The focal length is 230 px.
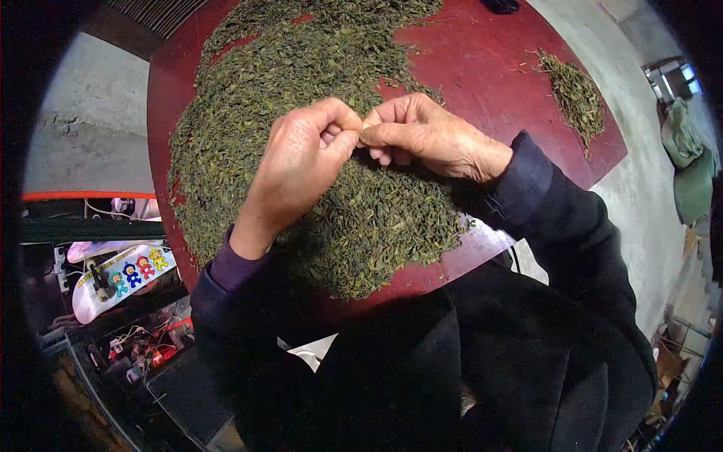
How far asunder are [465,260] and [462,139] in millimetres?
157

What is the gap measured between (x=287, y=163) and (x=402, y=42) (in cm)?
26.8

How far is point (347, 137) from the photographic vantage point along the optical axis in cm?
19.0

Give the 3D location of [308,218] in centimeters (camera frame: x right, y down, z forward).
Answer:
(-7.5, -1.2, 25.8)

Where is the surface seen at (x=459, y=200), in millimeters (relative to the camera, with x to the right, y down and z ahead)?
(102, -35, 264)

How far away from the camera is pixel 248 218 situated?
0.493 feet

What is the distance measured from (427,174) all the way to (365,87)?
14.1 centimetres

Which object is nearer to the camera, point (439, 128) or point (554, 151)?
point (439, 128)

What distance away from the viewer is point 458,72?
0.249m

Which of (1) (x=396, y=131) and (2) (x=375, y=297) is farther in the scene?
(2) (x=375, y=297)

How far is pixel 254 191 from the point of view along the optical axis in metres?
0.148

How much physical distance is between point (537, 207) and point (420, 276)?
159mm

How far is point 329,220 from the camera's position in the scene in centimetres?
26.0

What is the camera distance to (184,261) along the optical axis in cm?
31.2

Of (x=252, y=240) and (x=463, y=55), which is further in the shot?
(x=463, y=55)

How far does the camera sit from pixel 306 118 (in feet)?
0.479

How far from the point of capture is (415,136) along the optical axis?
0.574 feet

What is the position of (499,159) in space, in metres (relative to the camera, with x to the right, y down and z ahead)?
(0.108, -0.060, 0.172)

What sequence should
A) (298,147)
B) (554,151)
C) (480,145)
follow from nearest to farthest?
(298,147), (480,145), (554,151)

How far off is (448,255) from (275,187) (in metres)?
0.210

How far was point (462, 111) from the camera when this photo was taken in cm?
25.6

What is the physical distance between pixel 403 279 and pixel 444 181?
128 millimetres

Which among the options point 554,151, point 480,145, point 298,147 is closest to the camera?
point 298,147
